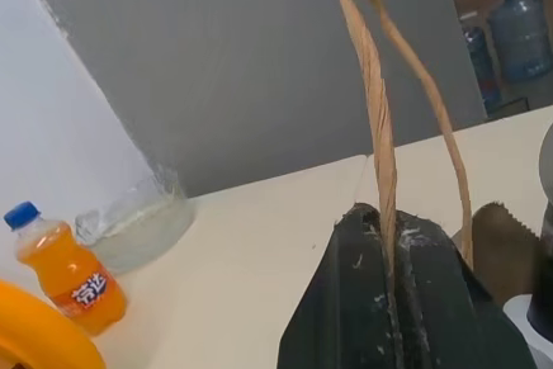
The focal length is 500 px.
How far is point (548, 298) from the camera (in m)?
0.188
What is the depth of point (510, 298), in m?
0.228
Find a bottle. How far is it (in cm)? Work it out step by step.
Pixel: (76, 282)
Edge pixels: (15, 208), (110, 323)
Size in pixels = √((110 - 15)² + (323 - 208)²) = 149 px
Real size ≈ 14.8 cm
Depth = focal length · real size / size in pixels = 500 · 14.8 / 149 = 49.7 cm
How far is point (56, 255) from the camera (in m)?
0.482
